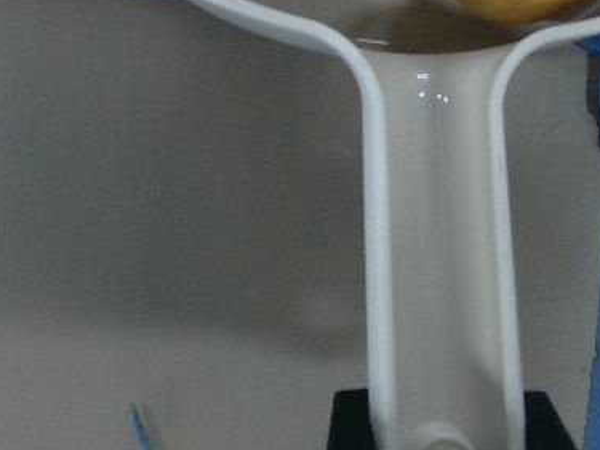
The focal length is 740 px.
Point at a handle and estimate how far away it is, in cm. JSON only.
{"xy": [445, 359], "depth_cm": 14.5}
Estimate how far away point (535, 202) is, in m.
0.26
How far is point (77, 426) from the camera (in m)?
0.25
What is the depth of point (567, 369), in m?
0.26
